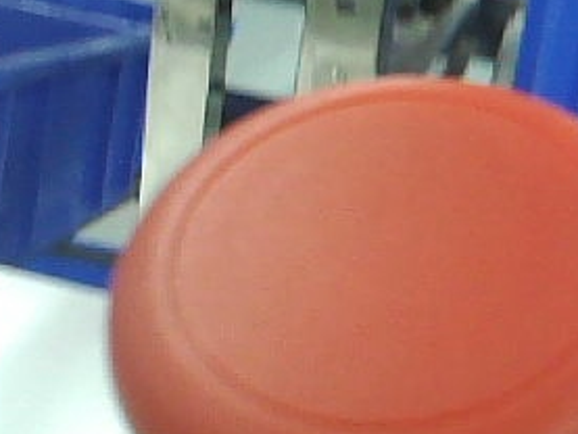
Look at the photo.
* **point (324, 172) camera range:** 8.5 cm
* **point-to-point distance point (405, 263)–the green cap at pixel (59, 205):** green cap not found
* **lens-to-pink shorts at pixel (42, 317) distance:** no pink shorts in view
* **point (391, 178)–point (391, 349) distance:** 1.7 cm
* **the red button at pixel (399, 311) z distance from camera:** 7.5 cm
